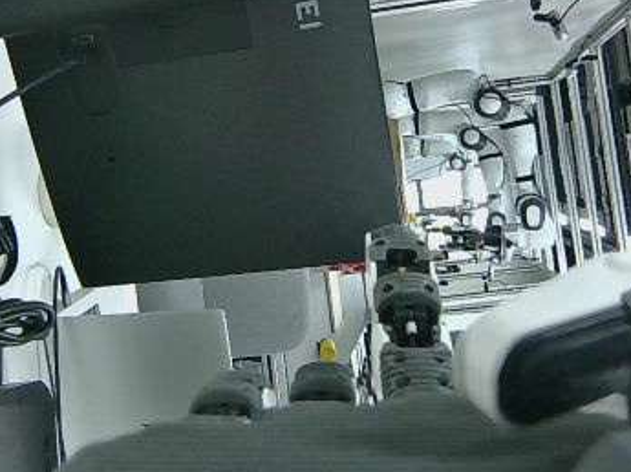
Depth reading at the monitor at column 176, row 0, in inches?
25.4 in.
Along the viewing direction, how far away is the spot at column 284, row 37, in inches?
27.7 in.
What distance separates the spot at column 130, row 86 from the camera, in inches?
29.8 in.
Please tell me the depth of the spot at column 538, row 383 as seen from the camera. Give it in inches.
4.2 in.
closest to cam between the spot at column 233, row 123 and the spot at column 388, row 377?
The spot at column 388, row 377.
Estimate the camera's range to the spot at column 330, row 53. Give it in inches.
27.7 in.
